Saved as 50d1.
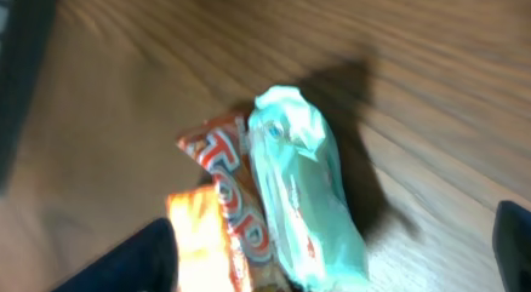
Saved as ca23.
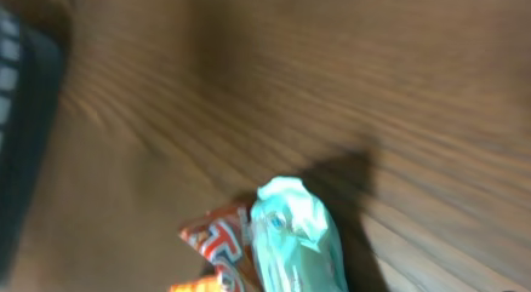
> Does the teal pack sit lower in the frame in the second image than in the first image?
yes
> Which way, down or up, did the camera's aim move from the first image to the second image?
up
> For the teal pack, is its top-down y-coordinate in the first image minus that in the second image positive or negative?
negative
